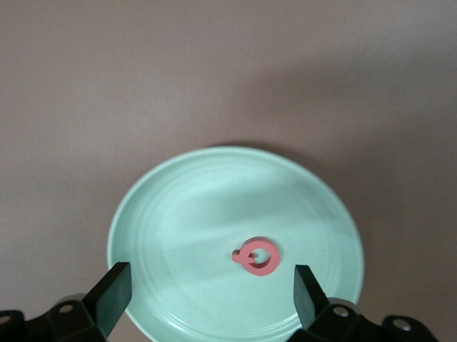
**Hey, is the red letter at pixel (257, 256) within 2 inches of your fingertips right now?**
No

